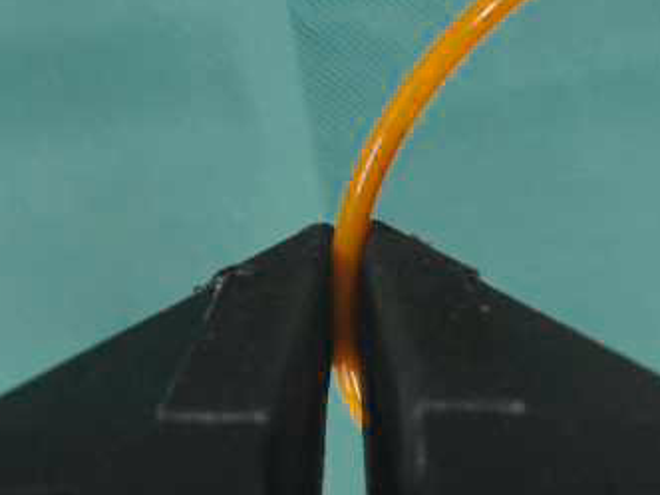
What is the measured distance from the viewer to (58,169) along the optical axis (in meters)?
0.297

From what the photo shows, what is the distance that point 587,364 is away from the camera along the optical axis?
9.6cm

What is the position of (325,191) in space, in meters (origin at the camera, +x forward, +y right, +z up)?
(0.296, -0.001, 0.013)

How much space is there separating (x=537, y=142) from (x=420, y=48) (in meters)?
0.034

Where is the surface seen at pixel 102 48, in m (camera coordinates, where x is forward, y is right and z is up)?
(0.286, -0.051, 0.044)

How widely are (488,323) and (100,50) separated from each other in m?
0.198

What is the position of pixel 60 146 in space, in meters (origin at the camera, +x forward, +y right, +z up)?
(0.295, -0.062, 0.023)

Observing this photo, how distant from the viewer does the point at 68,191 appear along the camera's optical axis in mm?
299

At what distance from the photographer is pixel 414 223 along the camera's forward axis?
298 millimetres

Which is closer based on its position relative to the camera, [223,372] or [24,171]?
[223,372]

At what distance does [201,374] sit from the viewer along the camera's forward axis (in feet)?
0.307

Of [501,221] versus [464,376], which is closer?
[464,376]

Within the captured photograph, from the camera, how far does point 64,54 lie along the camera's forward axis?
28.7 centimetres

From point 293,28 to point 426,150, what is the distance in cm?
4.1

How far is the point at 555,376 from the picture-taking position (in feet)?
0.306

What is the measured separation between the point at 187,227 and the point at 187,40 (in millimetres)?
44

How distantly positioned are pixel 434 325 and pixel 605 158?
7.70 inches

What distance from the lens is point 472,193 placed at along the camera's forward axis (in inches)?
11.63

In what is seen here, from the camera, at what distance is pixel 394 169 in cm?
29.4

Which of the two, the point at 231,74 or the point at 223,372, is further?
the point at 231,74

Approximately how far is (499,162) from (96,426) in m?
0.218
